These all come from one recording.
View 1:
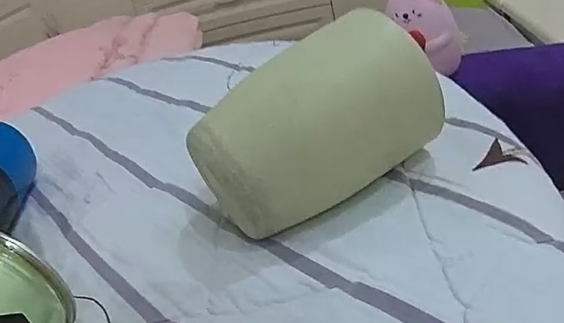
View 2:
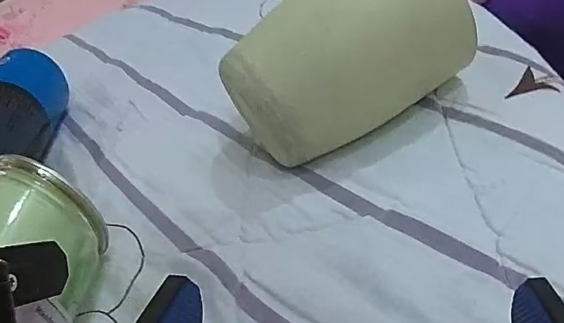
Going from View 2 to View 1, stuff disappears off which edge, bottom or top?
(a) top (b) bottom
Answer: (b)
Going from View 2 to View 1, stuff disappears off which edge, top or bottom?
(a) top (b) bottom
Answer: (b)
